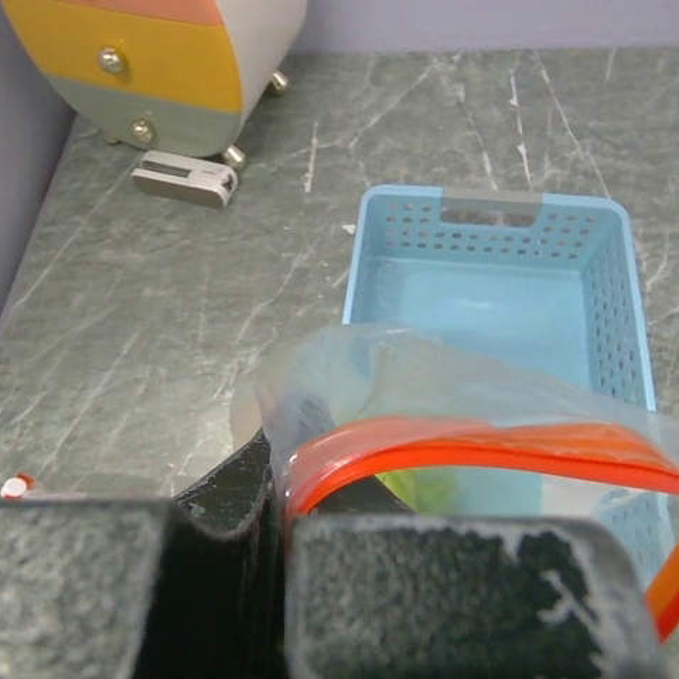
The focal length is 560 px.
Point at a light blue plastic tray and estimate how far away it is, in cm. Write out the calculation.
Pixel: (522, 279)
Edges: (494, 355), (539, 195)
Size in the image = √((539 - 494)² + (355 - 195)²) = 166 px
True size ≈ 13.5 cm
Depth = focal length × true size / size in the image = 560 × 13.5 / 166 = 45.5 cm
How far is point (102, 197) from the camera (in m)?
0.584
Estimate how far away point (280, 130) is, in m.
0.612
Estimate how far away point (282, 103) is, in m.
0.632
